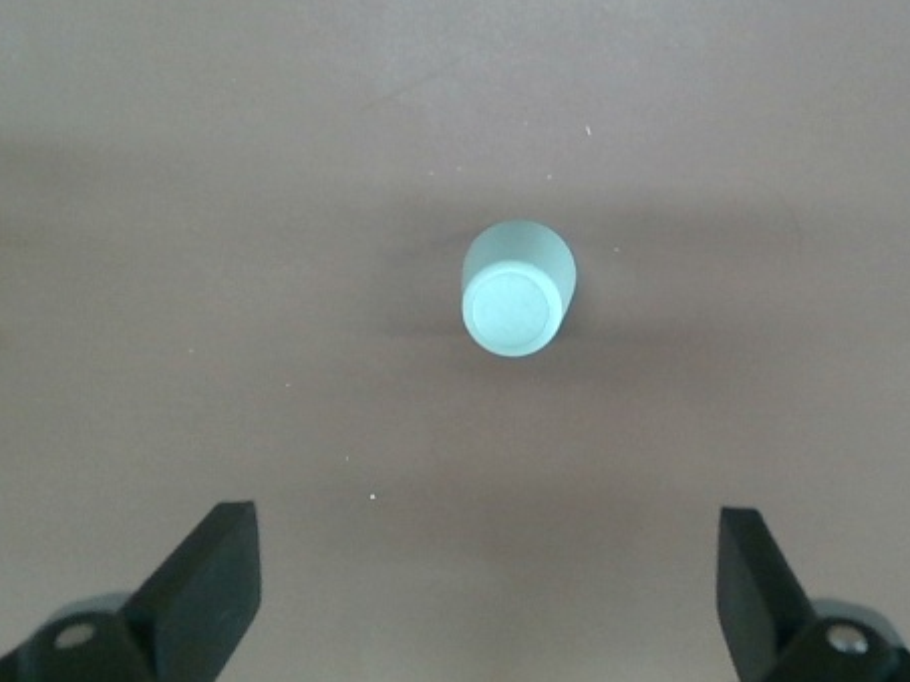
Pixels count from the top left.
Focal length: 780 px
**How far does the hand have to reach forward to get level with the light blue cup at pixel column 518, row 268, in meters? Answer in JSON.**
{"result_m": 0.273}

